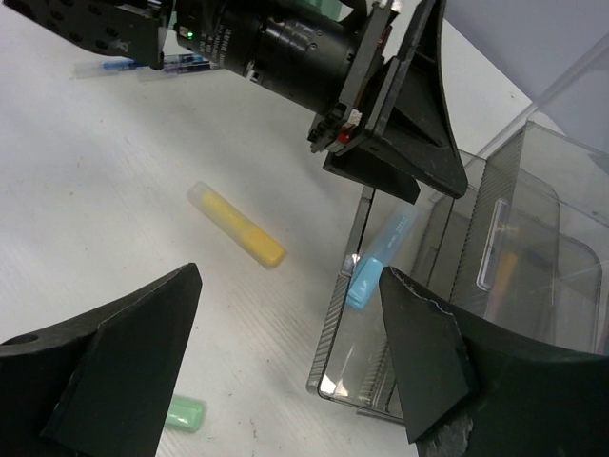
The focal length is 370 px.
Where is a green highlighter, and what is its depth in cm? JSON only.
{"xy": [186, 414], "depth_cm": 31.4}
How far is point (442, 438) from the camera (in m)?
0.09
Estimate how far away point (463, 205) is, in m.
0.41
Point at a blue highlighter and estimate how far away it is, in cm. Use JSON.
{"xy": [381, 255], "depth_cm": 33.8}
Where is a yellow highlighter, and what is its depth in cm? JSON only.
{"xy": [238, 224], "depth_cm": 37.3}
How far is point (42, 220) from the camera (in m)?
0.35
